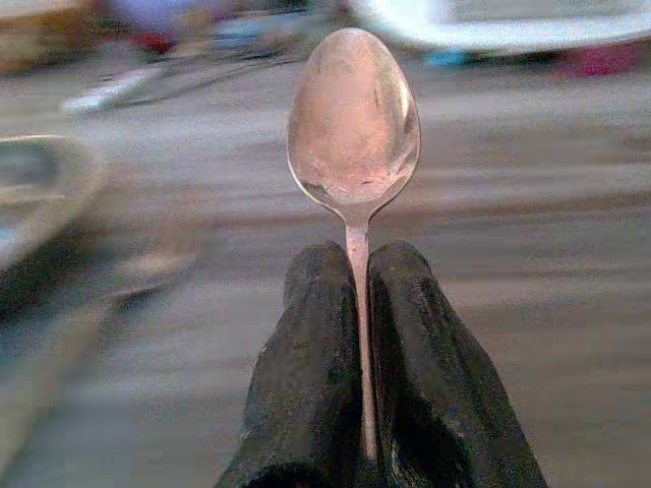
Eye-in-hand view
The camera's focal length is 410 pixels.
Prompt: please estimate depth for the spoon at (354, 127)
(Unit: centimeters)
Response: 12.7

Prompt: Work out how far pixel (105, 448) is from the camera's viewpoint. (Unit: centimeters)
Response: 9.8

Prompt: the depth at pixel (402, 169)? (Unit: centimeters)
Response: 12.3

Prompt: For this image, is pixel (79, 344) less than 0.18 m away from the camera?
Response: yes

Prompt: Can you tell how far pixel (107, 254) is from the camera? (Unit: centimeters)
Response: 15.5

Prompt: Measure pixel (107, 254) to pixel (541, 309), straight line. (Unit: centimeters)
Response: 15.1

